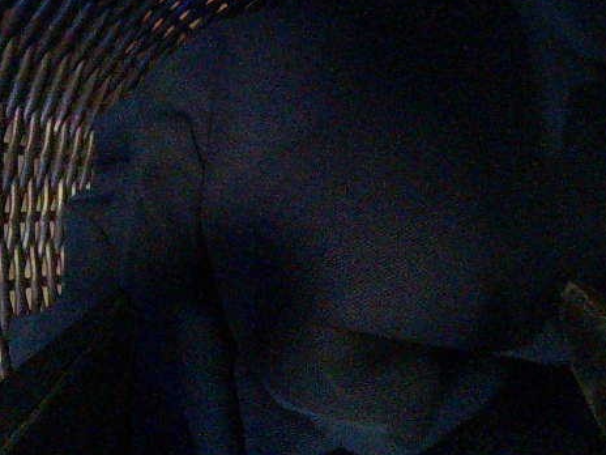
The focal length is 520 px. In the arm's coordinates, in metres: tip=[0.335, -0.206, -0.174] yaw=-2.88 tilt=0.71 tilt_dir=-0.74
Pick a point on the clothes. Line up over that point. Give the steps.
Clothes: at (370, 212)
Going straight down, the gripper lands at: (372, 280)
Error right in the picture ≈ -0.001 m
Error up in the picture ≈ 0.016 m
Picture right, in the arm's axes = (cos(yaw), sin(yaw)) = (cos(-2.88), sin(-2.88)) = (-0.966, -0.259)
Picture up, in the arm's axes = (-sin(yaw), cos(yaw)) = (0.259, -0.966)
Move = error right * picture right + error up * picture up = -0.001 * (-0.966, -0.259) + 0.016 * (0.259, -0.966) = (0.005, -0.015) m
New position = tip + move = (0.335, -0.206) + (0.005, -0.015) = (0.340, -0.221) m
Length of the move = sqrt(0.005^2 + (-0.015)^2) = 0.016 m
Lined up already (within 0.02 m)? 0.016 < 0.02, so yes
